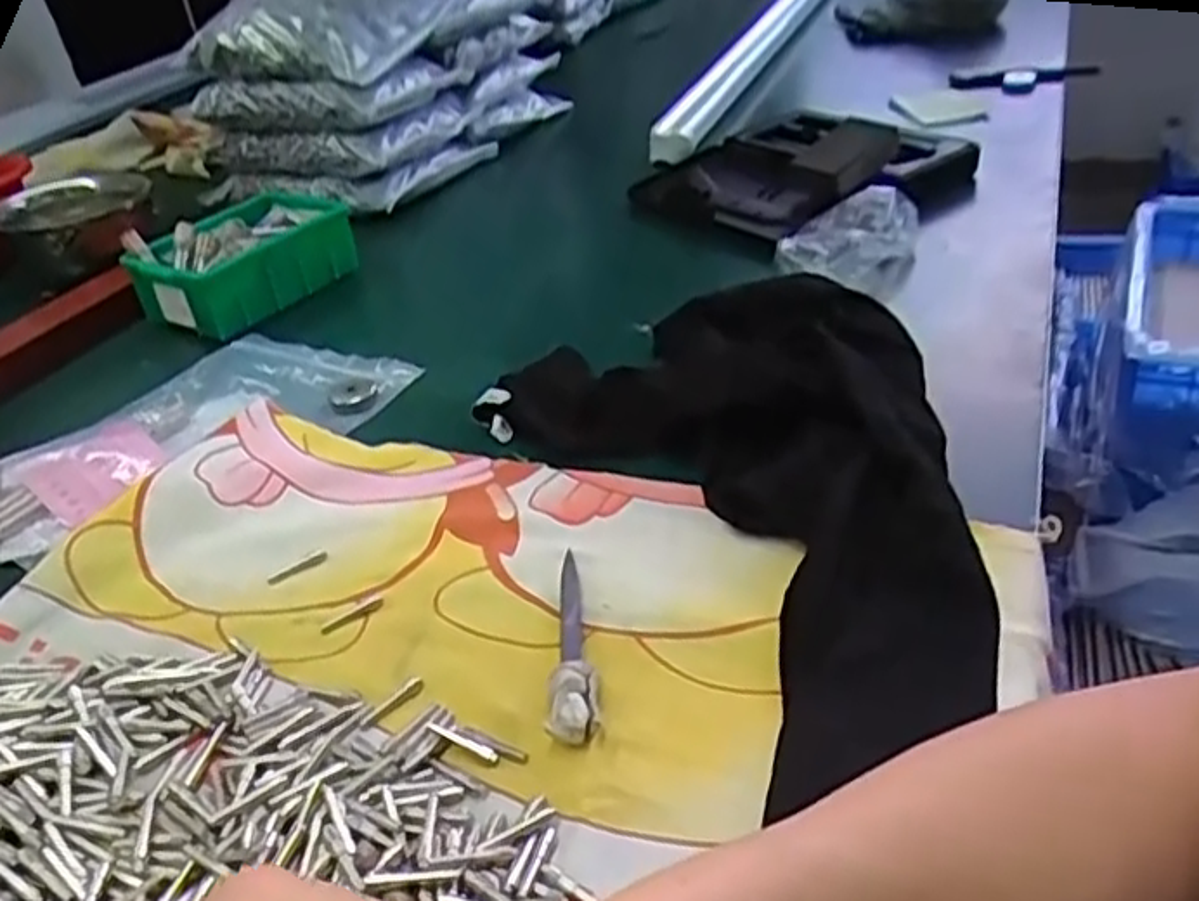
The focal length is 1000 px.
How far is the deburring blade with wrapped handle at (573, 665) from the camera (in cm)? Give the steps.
Endpoints: (573, 553), (557, 740)
Real size ≈ 7.6 cm
Apparent size = √((573 - 557)² + (740 - 553)²) = 188 px
Depth = focal length × real size / apparent size = 1000 × 7.6 / 188 = 40.4 cm
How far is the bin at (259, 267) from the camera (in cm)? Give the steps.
Endpoints: (142, 310), (348, 217)
Real size ≈ 16.8 cm
Apparent size = √((348 - 142)² + (310 - 217)²) = 226 px
Depth = focal length × real size / apparent size = 1000 × 16.8 / 226 = 74.3 cm
